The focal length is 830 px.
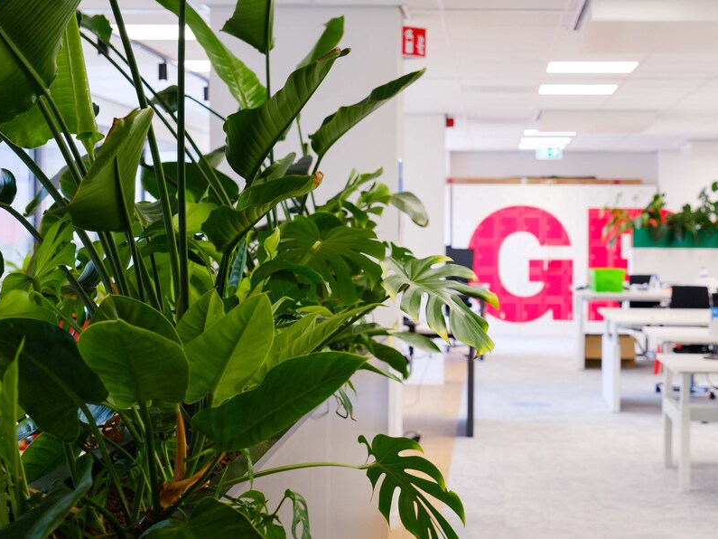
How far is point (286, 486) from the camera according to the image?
152cm

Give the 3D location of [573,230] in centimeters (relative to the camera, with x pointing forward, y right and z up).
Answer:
(1304, 340, 62)

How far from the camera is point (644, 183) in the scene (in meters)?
13.4

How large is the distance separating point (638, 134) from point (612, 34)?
21.6 feet

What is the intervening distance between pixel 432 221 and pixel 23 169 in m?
4.30

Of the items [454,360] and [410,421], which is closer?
[410,421]

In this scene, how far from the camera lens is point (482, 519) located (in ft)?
13.9

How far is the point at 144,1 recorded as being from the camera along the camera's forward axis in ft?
16.6

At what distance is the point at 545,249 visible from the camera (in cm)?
1310

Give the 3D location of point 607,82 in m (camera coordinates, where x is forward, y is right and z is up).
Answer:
(7.48, 2.27, 1.70)

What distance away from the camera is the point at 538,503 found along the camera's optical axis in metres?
4.47

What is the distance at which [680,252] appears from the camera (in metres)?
8.51

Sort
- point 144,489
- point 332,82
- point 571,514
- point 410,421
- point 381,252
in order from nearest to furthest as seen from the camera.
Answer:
point 144,489 < point 381,252 < point 571,514 < point 332,82 < point 410,421

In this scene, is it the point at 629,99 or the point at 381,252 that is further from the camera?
the point at 629,99

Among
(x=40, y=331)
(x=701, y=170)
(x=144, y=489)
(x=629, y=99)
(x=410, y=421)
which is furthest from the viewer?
(x=701, y=170)

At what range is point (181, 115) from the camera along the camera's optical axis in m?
1.29

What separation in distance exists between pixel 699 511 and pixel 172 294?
3.65 metres

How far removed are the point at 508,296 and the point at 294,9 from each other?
8.59 meters

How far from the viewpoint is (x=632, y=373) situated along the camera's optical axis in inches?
346

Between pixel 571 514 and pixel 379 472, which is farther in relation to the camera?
pixel 571 514

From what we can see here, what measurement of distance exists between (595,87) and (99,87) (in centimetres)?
490

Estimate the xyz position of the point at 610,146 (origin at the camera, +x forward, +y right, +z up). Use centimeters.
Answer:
(1304, 400, 196)

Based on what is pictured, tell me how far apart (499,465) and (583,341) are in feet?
13.9
